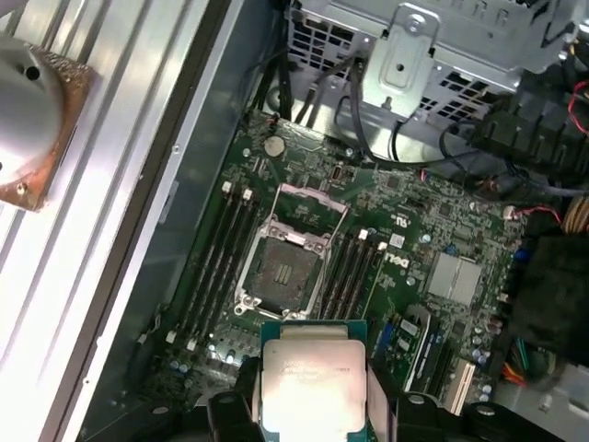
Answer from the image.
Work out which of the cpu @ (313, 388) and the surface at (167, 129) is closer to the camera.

The cpu @ (313, 388)

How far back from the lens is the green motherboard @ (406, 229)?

~36.2 cm

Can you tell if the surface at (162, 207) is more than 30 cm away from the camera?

No

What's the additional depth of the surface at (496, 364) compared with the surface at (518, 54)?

~5.7 cm

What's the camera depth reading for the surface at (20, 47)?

~34.9 cm

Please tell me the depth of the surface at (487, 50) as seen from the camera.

~28.7 cm

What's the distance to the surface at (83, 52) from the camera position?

~37.8 cm

